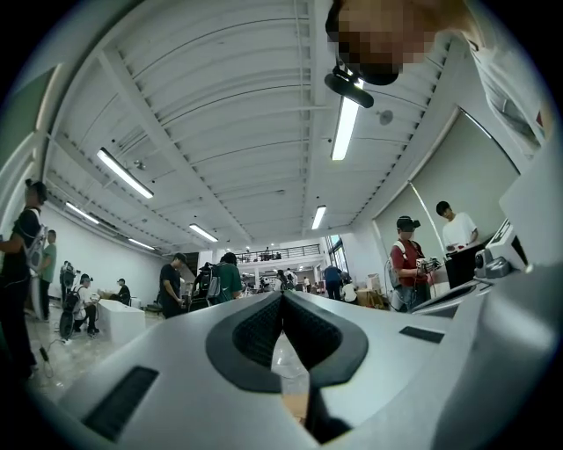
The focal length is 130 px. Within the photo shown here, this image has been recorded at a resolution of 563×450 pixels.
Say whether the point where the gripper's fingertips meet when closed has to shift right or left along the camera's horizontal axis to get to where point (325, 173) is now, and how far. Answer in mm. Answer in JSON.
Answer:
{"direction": "right", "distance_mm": 844}

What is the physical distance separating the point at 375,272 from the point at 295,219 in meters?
3.090

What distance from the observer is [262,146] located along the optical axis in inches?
66.98

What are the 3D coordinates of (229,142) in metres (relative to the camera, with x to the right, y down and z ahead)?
(-0.689, -1.136, 1.572)

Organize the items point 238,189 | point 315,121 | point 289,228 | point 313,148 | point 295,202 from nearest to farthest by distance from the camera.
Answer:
1. point 315,121
2. point 313,148
3. point 238,189
4. point 295,202
5. point 289,228

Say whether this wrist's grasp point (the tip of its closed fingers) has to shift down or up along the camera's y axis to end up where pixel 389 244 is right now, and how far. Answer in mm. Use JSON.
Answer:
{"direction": "down", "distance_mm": 471}

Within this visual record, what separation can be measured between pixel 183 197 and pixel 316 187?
2.775 metres

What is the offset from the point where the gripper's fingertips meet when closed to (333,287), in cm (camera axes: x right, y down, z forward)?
(168.8, 189.4, 370.7)

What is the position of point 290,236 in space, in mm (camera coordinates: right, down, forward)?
(378, 376, 4668)

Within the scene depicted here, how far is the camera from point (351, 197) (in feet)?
10.180

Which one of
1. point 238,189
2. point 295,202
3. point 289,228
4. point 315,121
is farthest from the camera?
point 289,228

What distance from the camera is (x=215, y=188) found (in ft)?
7.715

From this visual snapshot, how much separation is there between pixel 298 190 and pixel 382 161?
5.777 ft

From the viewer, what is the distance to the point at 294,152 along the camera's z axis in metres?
1.845

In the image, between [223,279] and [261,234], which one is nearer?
[223,279]

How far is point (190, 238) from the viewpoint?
4.288 meters

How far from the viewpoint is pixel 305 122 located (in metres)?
1.422

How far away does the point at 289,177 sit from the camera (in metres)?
2.323

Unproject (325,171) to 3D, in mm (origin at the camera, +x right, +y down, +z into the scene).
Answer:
(819, -994, 2258)

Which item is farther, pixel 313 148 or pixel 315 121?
pixel 313 148

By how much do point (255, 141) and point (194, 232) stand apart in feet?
12.386

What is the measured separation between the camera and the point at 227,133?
143.9 centimetres

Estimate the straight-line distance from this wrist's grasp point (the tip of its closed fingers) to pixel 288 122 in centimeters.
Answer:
187.7

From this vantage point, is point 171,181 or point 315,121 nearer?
point 315,121

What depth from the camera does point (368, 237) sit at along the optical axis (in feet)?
12.360

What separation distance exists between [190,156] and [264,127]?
1158mm

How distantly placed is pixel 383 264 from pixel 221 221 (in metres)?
4.790
